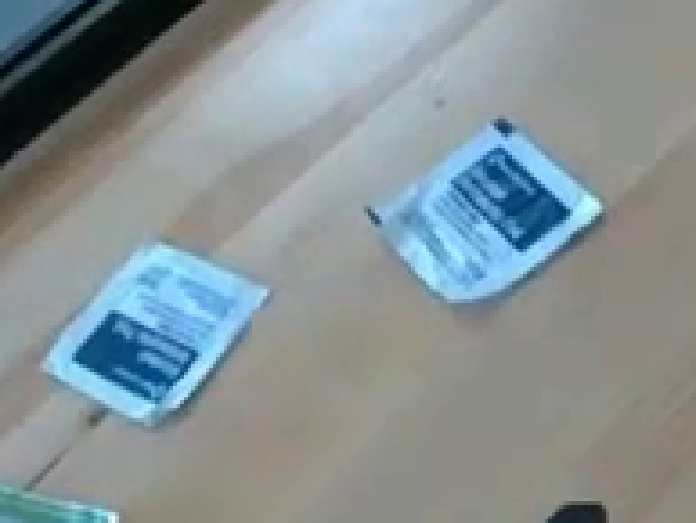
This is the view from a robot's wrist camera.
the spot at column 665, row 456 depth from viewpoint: 27 centimeters
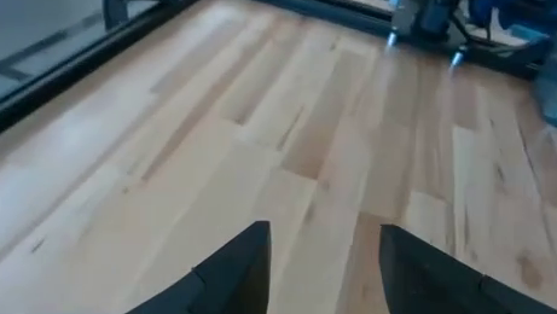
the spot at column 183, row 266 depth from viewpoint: 28 centimeters
